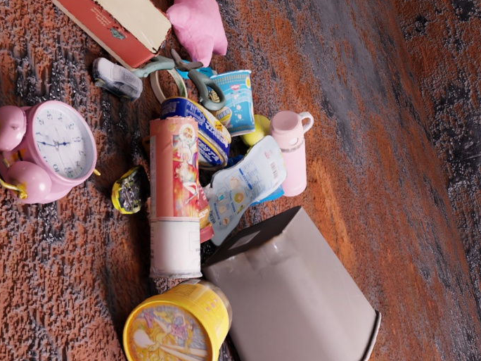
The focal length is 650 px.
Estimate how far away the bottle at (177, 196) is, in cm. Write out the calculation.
Edge pixels: (174, 121), (182, 255)
True size parallel to the image plane ≈ 19.9 cm
Size in pixels = √((182 - 174)² + (255 - 121)²) = 134 px
Distance from the camera = focal length × true size / size in pixels = 650 × 19.9 / 134 = 96.5 cm
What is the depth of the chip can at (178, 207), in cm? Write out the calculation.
Edge pixels: (173, 117), (175, 277)
True size parallel to the image plane ≈ 21.9 cm
Size in pixels = √((175 - 173)² + (277 - 117)²) = 160 px
Distance from the camera = focal length × true size / size in pixels = 650 × 21.9 / 160 = 89.0 cm
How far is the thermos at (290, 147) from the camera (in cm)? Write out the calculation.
Edge pixels: (293, 111), (284, 195)
True size parallel to the image plane ≈ 16.0 cm
Size in pixels = √((293 - 284)² + (195 - 111)²) = 84 px
Distance from the camera = focal length × true size / size in pixels = 650 × 16.0 / 84 = 123.8 cm
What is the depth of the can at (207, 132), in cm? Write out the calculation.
Edge pixels: (170, 98), (225, 165)
True size parallel to the image plane ≈ 13.9 cm
Size in pixels = √((225 - 170)² + (165 - 98)²) = 87 px
Distance from the camera = focal length × true size / size in pixels = 650 × 13.9 / 87 = 103.9 cm
